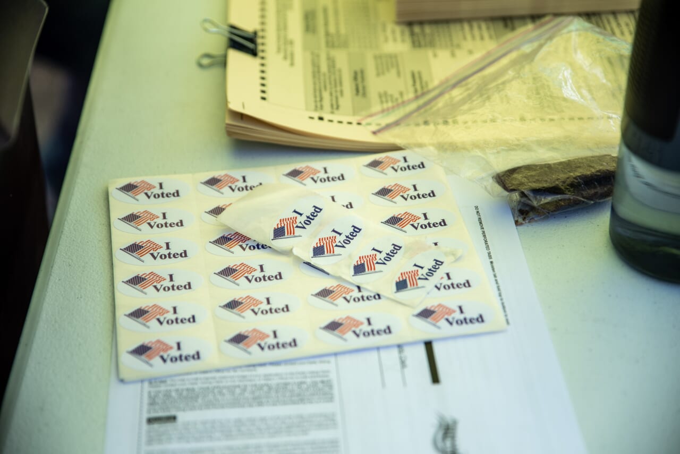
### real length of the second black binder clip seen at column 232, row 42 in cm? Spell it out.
four centimetres

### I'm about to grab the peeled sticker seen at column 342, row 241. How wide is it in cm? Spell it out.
four centimetres

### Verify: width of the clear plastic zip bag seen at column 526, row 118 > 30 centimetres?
no

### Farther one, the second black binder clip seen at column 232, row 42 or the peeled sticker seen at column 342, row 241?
the second black binder clip

